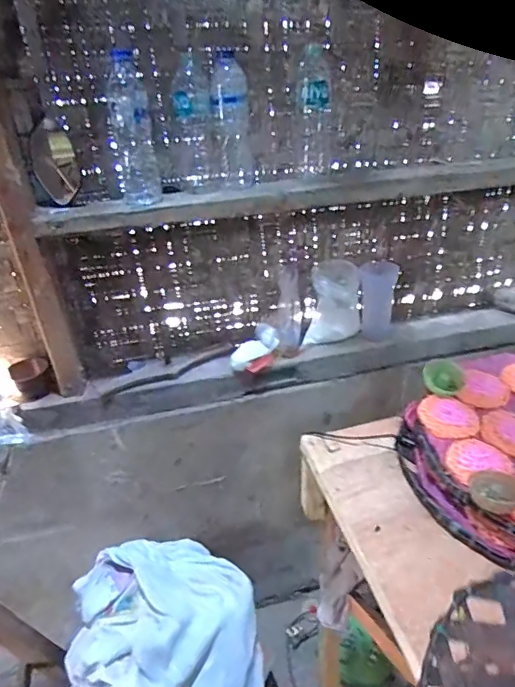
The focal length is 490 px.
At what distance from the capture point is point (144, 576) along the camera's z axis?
1115mm

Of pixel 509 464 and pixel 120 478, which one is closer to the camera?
pixel 509 464

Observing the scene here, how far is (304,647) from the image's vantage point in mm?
1321

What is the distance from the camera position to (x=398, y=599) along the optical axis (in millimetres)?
515

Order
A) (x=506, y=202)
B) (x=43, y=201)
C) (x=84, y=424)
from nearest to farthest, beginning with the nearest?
(x=43, y=201) < (x=84, y=424) < (x=506, y=202)

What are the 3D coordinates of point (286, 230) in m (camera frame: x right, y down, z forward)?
(0.063, -0.241, 1.038)

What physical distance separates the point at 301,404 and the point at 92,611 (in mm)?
664

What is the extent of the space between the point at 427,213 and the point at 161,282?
1.972ft

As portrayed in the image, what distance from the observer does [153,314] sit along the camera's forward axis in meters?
1.058

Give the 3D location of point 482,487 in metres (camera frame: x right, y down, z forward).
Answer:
(0.261, 0.166, 0.563)

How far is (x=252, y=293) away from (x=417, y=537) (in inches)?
25.36

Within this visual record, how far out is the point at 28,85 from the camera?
79.5 cm

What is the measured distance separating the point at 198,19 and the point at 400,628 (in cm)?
94.2

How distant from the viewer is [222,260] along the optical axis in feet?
3.397

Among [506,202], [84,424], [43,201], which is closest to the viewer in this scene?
[43,201]

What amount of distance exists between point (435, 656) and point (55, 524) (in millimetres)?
959

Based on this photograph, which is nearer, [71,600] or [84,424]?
[84,424]

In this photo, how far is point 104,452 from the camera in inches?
41.15

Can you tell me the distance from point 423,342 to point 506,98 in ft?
1.727

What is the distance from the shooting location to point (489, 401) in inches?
27.81

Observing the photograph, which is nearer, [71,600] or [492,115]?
[492,115]

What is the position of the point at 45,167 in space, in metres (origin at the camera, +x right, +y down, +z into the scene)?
(-0.382, -0.316, 0.874)

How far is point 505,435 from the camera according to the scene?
2.144 ft
